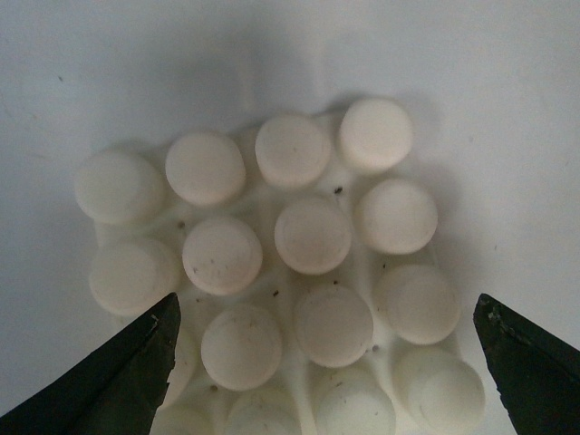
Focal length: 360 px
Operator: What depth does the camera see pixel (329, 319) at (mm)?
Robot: 118mm.
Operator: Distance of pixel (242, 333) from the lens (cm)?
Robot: 11.5cm.
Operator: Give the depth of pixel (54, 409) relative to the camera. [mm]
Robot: 61mm.
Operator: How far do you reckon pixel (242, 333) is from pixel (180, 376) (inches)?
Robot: 1.0in.
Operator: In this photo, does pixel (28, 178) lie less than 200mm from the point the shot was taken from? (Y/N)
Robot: Y.
